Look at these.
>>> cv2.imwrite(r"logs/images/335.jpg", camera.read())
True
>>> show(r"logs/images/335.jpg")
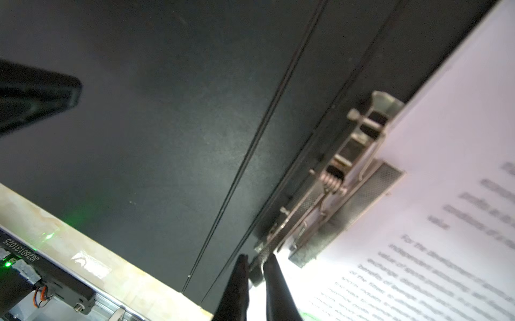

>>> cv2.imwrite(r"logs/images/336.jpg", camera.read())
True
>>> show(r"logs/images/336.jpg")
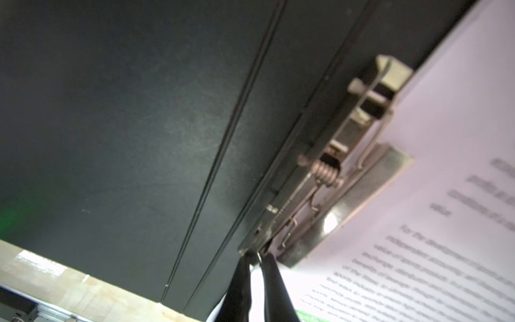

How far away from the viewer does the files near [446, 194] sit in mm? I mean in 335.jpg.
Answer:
About 65 millimeters.
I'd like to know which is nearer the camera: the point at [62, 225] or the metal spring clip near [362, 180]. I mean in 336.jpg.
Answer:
The metal spring clip near [362, 180] is nearer the lens.
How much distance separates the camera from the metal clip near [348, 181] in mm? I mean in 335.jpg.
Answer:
Close to 73 millimeters.
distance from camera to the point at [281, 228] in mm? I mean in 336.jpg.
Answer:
About 81 millimeters from the camera.
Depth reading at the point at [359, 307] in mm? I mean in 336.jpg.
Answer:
The camera is 102 millimeters from the point at [359, 307].
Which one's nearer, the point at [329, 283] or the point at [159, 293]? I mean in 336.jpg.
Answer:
Should be the point at [329, 283].
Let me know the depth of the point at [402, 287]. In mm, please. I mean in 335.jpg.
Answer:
The depth is 88 millimeters.
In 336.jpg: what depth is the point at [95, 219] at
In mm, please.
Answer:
It's 103 millimeters away.
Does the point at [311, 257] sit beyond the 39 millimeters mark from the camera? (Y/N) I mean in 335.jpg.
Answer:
Y.
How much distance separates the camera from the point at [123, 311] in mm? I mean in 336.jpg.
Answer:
It's roughly 177 millimeters from the lens.
